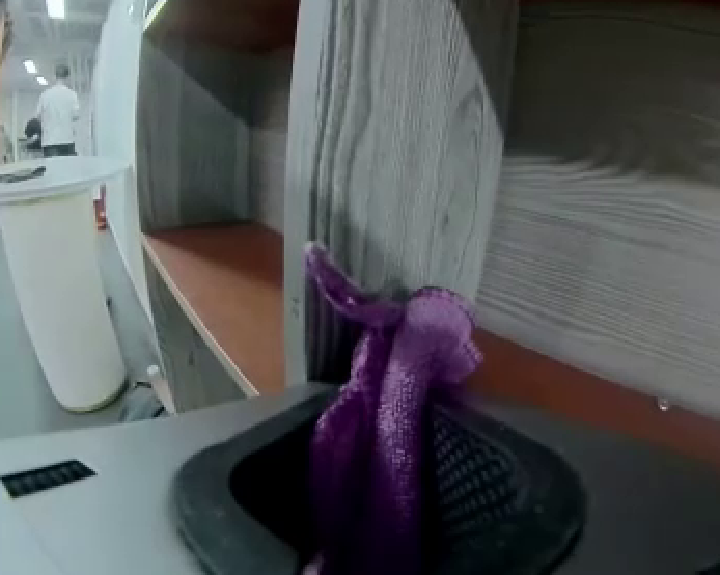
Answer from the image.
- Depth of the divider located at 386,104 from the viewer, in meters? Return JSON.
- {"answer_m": 0.080}
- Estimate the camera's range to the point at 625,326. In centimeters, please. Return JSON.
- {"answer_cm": 14.0}
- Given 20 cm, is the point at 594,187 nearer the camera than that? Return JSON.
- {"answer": true}
